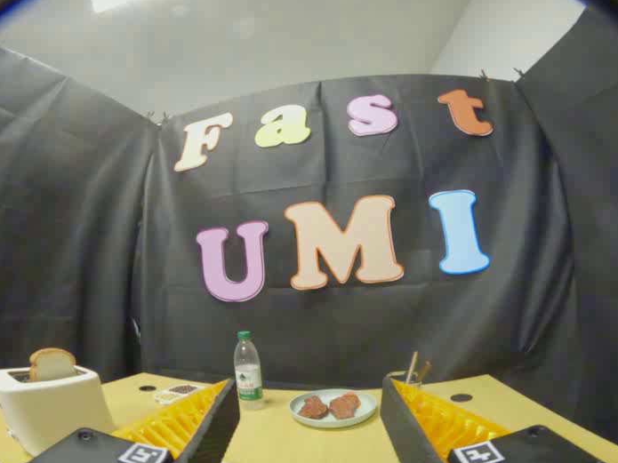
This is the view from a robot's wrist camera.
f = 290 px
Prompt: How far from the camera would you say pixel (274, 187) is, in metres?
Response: 1.107

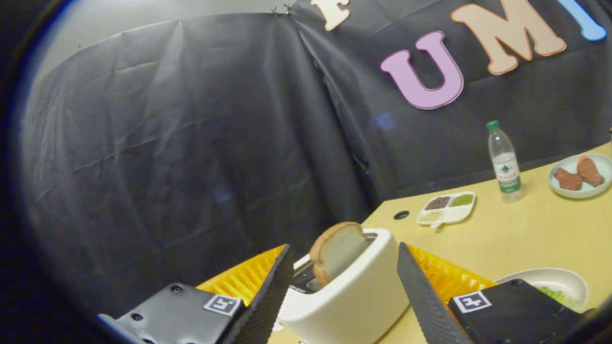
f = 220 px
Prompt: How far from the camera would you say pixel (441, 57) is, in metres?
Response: 0.613

